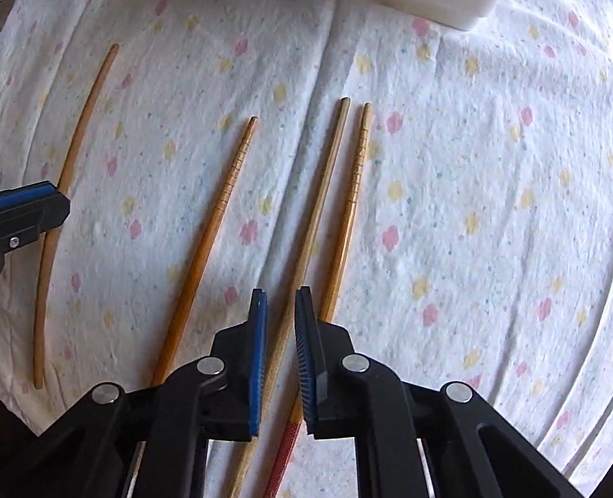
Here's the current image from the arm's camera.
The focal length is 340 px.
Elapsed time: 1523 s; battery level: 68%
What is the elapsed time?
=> The elapsed time is 1523 s.
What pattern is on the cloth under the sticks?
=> Small pink and yellow marks
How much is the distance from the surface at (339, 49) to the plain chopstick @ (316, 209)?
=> 2.9 in
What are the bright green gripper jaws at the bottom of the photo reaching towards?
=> The jaws are black, not green; they're over the sticks.
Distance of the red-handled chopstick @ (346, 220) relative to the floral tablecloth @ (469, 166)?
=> 2.4 in
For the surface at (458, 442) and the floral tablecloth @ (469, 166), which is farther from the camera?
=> the floral tablecloth @ (469, 166)
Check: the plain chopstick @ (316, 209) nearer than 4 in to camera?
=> no
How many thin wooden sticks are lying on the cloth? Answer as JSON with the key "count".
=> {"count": 4}
